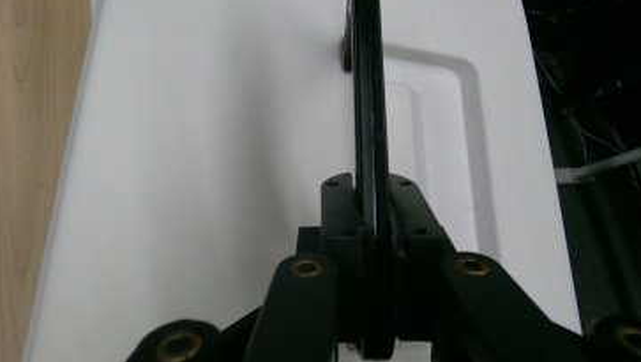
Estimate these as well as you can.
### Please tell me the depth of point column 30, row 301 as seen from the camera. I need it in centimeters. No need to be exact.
~26 cm.

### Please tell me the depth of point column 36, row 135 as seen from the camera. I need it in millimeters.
~285 mm.

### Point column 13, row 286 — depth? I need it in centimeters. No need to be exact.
~26 cm.

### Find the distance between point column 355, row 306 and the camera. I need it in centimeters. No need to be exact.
~8 cm.

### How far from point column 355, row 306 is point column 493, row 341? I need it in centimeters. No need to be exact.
~3 cm.

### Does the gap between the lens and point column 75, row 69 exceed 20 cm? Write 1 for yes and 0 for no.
1

